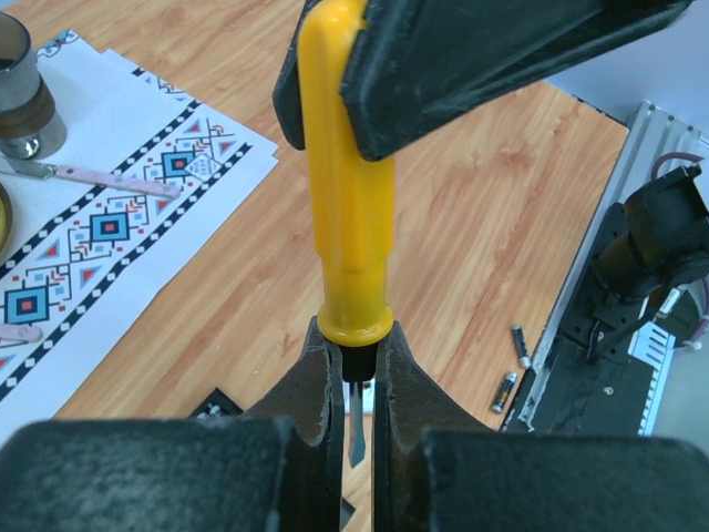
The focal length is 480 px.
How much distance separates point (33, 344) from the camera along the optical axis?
396mm

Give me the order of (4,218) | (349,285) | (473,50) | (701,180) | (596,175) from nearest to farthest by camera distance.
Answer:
(473,50) < (349,285) < (701,180) < (4,218) < (596,175)

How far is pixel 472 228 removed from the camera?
524 millimetres

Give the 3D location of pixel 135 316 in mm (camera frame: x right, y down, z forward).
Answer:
(-191, 44, 420)

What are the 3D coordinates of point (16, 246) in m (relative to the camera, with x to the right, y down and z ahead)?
(-0.302, -0.017, 0.431)

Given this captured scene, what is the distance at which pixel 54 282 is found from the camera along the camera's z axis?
1.385 ft

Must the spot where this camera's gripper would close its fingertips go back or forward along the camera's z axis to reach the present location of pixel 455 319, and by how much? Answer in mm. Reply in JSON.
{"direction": "forward", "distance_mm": 322}

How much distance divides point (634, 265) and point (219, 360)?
0.400 metres

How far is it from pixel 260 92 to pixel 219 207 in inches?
6.54

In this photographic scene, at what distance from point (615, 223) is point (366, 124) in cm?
55.8

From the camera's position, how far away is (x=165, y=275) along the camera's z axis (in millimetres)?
442

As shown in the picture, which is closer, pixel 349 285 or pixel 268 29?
pixel 349 285

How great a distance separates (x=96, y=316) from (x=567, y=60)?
424 millimetres

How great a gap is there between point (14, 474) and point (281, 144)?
0.526m

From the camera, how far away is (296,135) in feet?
0.315

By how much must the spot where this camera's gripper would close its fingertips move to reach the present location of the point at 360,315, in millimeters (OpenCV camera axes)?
(-1, -7, -35)

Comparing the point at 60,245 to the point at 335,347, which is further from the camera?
the point at 60,245

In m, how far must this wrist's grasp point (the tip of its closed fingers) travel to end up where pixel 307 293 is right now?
0.313

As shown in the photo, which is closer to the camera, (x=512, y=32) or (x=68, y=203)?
(x=512, y=32)

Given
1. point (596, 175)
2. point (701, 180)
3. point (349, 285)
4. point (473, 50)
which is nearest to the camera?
point (473, 50)

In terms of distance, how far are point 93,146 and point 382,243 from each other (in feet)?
1.600

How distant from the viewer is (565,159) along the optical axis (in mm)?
596

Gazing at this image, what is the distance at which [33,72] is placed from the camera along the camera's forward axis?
420 mm

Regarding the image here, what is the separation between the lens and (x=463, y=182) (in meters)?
0.551

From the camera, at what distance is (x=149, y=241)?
0.454 meters

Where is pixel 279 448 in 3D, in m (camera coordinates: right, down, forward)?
(-0.005, 0.012, 0.032)

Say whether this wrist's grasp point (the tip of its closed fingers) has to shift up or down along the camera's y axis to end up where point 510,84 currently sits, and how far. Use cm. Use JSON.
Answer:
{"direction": "up", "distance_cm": 5.3}
